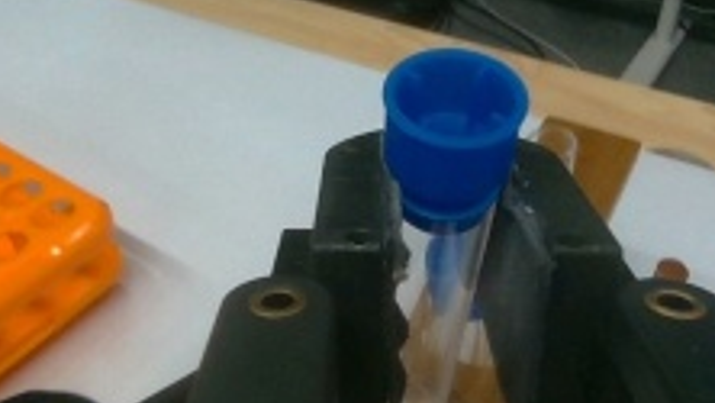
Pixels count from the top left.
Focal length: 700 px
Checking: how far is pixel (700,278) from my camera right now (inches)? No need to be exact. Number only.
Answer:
12
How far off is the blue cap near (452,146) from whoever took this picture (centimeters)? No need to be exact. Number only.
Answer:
7
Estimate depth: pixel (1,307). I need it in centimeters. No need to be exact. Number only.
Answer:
26
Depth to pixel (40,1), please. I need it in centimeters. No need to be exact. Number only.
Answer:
54
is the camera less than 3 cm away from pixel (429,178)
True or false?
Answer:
False
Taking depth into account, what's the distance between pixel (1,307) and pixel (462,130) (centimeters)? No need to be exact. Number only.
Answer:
23
